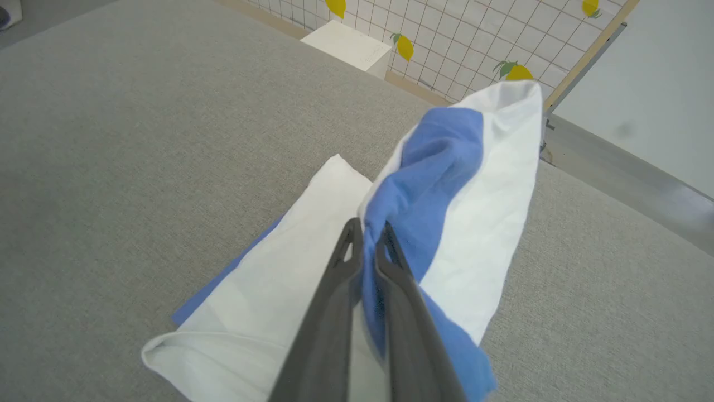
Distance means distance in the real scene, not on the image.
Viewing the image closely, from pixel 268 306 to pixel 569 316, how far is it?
9.86 inches

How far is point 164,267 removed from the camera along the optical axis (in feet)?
0.68

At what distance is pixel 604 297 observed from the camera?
248 millimetres

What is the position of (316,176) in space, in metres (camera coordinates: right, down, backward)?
(-0.039, -0.023, -0.259)

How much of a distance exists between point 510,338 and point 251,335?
19.6 cm

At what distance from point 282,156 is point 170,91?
0.16 metres

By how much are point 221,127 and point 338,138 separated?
4.82 inches

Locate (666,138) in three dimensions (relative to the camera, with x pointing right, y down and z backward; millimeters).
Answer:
(911, -182, -766)

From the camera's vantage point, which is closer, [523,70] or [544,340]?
[544,340]

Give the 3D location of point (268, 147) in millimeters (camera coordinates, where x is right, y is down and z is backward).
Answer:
(-90, -54, -277)

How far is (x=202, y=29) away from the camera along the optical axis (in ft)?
1.27

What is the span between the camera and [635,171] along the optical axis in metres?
0.88

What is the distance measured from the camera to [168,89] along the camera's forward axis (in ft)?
1.00

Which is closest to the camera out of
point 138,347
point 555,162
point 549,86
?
point 138,347

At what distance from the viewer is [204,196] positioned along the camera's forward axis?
0.784 ft

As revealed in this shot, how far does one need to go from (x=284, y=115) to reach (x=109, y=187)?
0.17 metres

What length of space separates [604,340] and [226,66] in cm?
48.7

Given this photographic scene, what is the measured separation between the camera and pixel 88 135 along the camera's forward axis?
0.26 metres

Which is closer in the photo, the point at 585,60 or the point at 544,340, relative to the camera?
the point at 544,340

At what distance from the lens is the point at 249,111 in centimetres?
30.1

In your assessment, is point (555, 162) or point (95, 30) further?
point (555, 162)

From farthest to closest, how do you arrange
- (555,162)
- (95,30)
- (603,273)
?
1. (555,162)
2. (95,30)
3. (603,273)

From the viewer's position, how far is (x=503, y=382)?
0.20m
